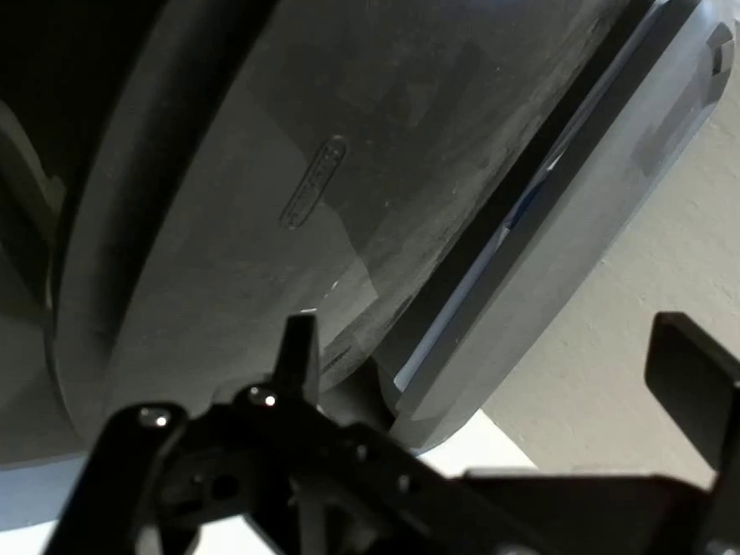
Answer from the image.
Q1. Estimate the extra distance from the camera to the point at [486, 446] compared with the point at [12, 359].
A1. Roughly 379 millimetres

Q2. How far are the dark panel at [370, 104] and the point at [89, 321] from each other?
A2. Roughly 127 millimetres

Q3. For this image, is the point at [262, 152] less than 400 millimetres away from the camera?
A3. Yes

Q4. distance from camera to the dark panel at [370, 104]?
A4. Roughly 222 millimetres

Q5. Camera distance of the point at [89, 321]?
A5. Roughly 217 millimetres

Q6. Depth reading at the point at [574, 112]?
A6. Roughly 451 millimetres

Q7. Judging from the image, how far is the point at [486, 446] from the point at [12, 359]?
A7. Roughly 535 millimetres

